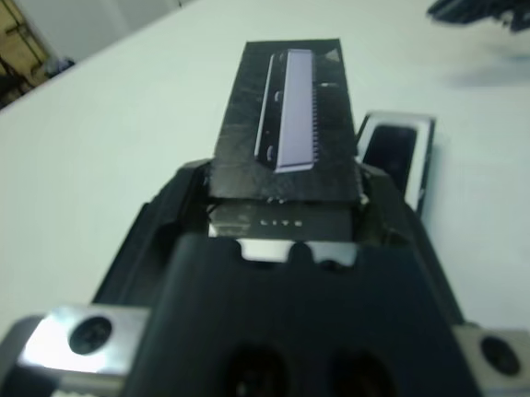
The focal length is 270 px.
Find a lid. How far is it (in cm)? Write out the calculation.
Location: (295, 121)
Edge pixels: (224, 118), (351, 121)
Apparent size = √((351 − 224)² + (121 − 118)²) = 127 px
Real size ≈ 5.3 cm
Distance from the camera = focal length × real size ÷ apparent size = 270 × 5.3 ÷ 127 = 11.3 cm
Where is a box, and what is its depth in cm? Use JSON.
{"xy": [423, 166], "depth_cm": 17.7}
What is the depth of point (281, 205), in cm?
9.3
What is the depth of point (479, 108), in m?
0.24
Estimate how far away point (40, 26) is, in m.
1.86
